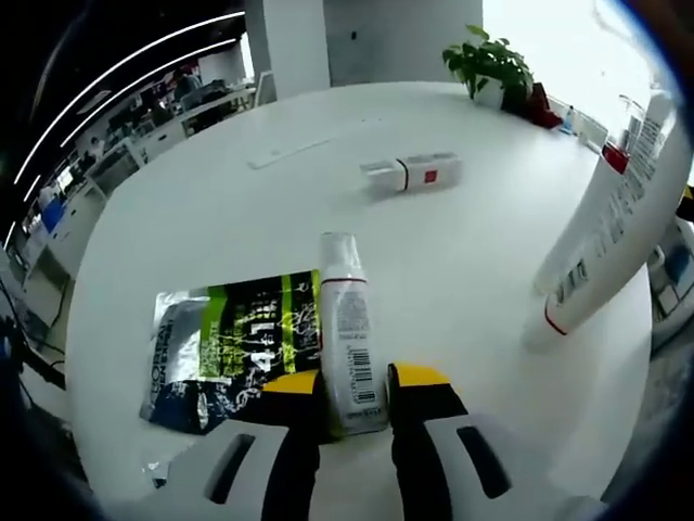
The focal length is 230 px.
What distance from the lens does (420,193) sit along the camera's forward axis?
0.227m

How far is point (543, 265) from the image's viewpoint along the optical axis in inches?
6.19

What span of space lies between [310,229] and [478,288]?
0.149 meters

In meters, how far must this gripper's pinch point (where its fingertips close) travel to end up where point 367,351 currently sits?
0.025

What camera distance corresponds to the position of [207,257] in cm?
19.0

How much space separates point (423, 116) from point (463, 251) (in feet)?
1.365

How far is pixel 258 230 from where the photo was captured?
207 millimetres

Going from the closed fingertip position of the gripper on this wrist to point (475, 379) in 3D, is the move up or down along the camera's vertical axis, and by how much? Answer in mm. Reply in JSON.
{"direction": "down", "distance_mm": 21}

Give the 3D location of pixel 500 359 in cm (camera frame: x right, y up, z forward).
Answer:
(9.6, -6.4, 11.5)

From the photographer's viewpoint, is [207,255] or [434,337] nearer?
[434,337]

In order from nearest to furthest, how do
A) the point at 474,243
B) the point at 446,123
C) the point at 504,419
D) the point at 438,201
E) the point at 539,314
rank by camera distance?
the point at 504,419 → the point at 539,314 → the point at 474,243 → the point at 438,201 → the point at 446,123

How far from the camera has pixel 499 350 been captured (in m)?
0.119

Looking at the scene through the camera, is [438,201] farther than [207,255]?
Yes

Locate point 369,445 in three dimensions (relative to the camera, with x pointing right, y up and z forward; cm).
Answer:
(1.0, -9.9, 9.4)

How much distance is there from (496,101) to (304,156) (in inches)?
32.07

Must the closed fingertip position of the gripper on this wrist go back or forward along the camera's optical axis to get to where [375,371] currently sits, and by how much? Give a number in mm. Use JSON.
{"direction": "back", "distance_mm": 28}

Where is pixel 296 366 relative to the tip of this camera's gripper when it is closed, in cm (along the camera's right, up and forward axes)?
(-3.0, -1.3, 0.0)

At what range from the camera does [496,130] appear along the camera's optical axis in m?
0.398

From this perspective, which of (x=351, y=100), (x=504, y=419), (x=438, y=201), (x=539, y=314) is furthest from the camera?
(x=351, y=100)

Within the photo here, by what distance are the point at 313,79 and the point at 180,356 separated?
115.89 inches

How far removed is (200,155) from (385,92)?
0.647 metres

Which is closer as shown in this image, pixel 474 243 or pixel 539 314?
pixel 539 314

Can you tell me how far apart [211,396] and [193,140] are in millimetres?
765

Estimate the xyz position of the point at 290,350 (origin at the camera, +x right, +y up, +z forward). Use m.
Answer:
(-0.038, -0.055, 0.131)

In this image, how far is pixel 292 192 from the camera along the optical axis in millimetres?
244

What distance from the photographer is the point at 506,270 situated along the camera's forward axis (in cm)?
15.8

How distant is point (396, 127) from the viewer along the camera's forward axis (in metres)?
0.372
